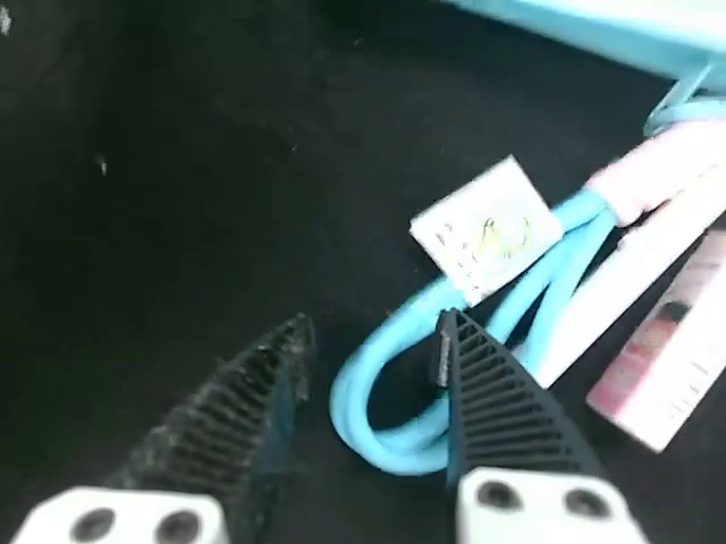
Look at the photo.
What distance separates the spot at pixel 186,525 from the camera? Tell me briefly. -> About 7.3 centimeters.
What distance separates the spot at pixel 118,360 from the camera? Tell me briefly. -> About 13.5 centimeters.
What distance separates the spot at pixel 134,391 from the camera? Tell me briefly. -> About 13.7 centimeters.
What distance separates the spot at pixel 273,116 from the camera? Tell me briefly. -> About 12.8 centimeters.
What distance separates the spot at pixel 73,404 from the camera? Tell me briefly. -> About 13.6 centimeters.
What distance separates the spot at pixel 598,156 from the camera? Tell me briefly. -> About 13.6 centimeters.
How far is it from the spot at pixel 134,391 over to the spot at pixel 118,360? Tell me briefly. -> Straight line: 0.9 centimeters.
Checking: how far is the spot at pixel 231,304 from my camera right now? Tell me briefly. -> Somewhere near 13.3 centimeters.
